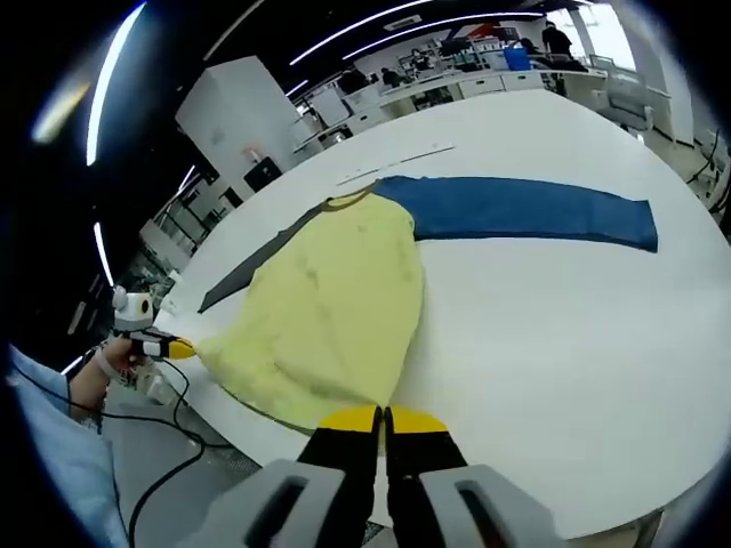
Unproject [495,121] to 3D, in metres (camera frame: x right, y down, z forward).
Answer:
(0.286, -0.421, 0.426)

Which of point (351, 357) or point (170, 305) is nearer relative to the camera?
point (351, 357)

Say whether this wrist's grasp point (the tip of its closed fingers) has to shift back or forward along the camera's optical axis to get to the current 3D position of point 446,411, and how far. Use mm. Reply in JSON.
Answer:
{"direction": "forward", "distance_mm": 22}

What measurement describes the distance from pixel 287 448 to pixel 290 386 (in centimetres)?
6.3

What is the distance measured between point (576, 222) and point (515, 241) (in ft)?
0.26

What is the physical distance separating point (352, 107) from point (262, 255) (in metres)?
2.17

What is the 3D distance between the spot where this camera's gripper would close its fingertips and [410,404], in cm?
4.7

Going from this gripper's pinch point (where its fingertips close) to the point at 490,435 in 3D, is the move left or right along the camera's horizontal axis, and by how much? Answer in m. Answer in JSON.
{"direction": "right", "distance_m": 0.062}

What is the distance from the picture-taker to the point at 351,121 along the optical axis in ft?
6.17

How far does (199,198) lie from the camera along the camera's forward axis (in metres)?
4.30

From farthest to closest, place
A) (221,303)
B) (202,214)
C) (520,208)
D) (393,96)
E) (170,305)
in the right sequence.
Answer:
1. (202,214)
2. (393,96)
3. (170,305)
4. (221,303)
5. (520,208)

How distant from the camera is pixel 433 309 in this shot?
0.21m

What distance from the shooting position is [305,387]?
200 mm

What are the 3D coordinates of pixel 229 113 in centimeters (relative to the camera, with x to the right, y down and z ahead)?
(-170.8, -206.6, 177.2)

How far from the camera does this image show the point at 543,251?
0.18 metres

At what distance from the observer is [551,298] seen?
0.515ft

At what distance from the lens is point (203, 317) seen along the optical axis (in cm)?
48.9

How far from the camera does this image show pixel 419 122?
0.65 m

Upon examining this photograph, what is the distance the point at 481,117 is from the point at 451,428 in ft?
2.31

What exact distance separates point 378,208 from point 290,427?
317 millimetres

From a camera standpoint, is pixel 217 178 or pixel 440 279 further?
pixel 217 178

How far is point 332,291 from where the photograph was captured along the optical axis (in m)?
0.26

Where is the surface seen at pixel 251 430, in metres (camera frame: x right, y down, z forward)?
(-0.143, 0.156, 0.213)

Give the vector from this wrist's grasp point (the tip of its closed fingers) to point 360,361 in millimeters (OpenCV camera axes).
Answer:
(-25, -3, 53)

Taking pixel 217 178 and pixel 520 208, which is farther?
pixel 217 178

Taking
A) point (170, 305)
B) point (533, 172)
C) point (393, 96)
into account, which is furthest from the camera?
point (393, 96)

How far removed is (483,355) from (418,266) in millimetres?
110
